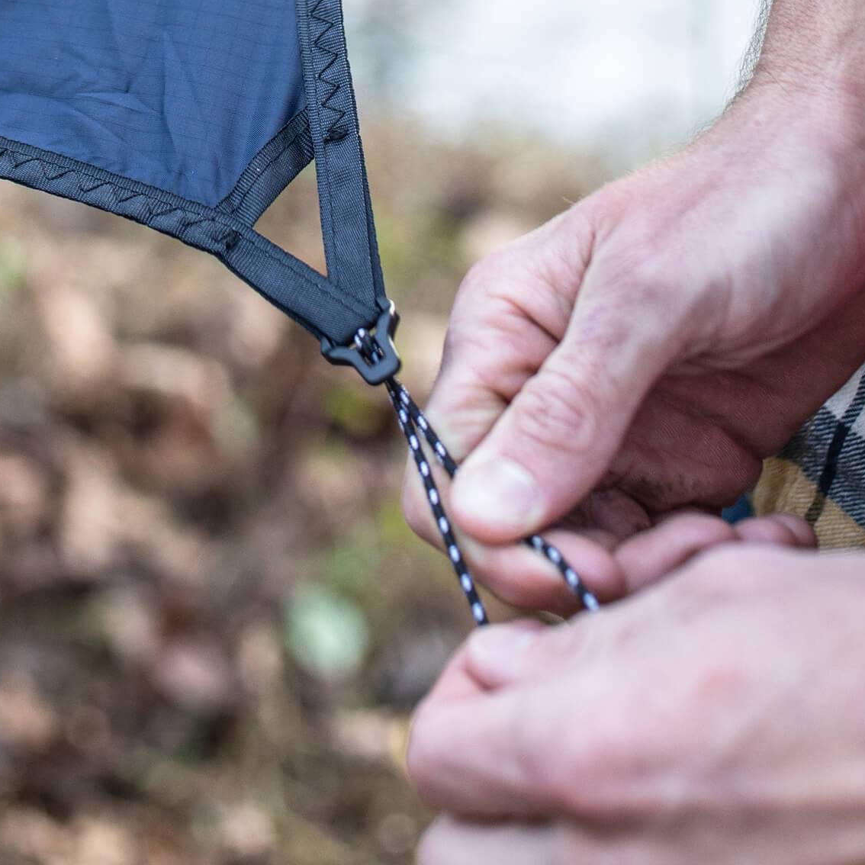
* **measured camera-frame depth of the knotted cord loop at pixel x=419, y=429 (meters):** 0.51
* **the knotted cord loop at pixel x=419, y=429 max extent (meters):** 0.10
